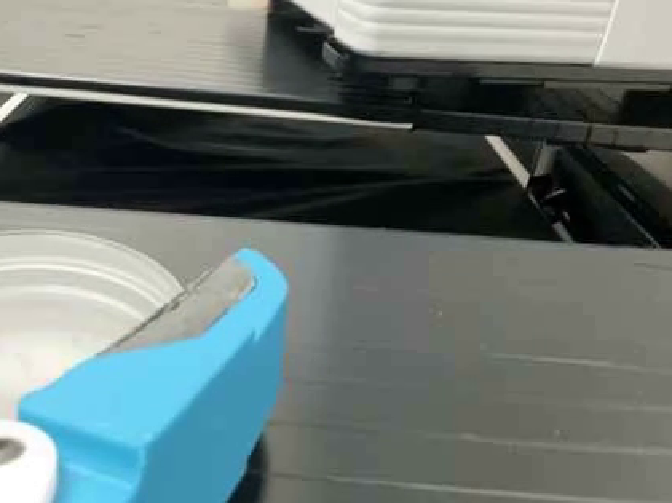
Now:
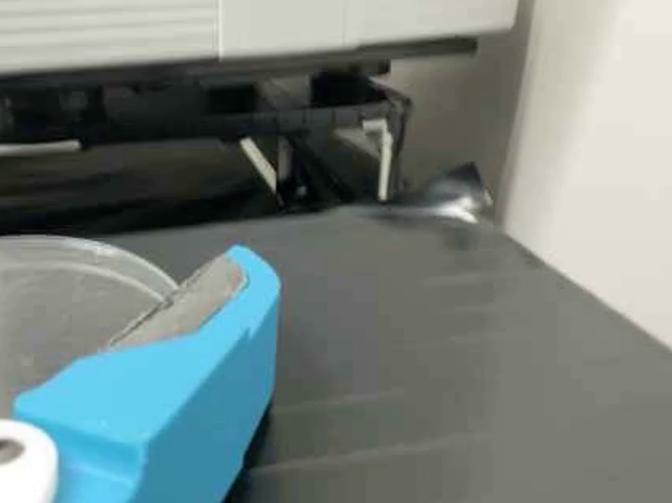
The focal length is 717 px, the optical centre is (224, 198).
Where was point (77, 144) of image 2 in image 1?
[409, 127]
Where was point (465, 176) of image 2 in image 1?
out of view
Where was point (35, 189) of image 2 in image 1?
[280, 143]
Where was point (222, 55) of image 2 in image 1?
[597, 63]
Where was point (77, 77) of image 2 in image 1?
[448, 68]
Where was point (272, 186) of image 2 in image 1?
[521, 181]
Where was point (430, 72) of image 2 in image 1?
out of view
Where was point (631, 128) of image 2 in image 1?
out of view
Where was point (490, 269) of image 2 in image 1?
out of view
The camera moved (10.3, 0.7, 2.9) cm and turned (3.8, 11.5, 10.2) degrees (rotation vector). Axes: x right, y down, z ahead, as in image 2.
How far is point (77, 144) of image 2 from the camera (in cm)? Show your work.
In image 1: (409, 127)
Lens distortion: small
With the camera's turn undone = (409, 127) rotated by (-3.8, -11.5, -10.2) degrees = (251, 158)
Disparity in x = 251 - 77 = 174 px
Pixels from centre = 251 - 224 = 27 px
Depth = (focal length * move right - pixels from centre * move ahead) / disparity = (717 * 10.3 - 27 * 2.9) / 174 = (7385.1 - 78.3) / 174 = 7306.8 / 174 = 42.0 cm
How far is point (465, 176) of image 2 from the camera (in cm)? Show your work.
In image 1: out of view, so can't triangulate
Estimated depth: about 28.3 cm
